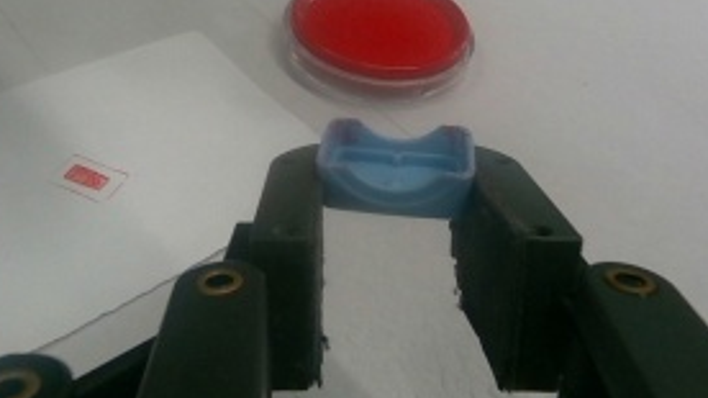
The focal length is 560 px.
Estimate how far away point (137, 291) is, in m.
0.152
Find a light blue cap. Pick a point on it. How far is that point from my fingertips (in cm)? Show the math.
Where the fingertips would meet: at (384, 193), depth ≈ 11.2 cm
Light blue cap: at (393, 168), depth ≈ 8.3 cm
Forward = object depth - fingertip depth = 8.3 - 11.2 = -2.9 cm
Right of the fingertips ≈ -0.1 cm
Down from the fingertips ≈ -0.5 cm
Straight-line distance = sqrt(forward^2 + right^2 + down^2) = sqrt((-2.9)^2 + (-0.1)^2 + (-0.5)^2) = 2.9 cm
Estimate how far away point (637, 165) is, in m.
0.208
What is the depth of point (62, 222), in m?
0.166
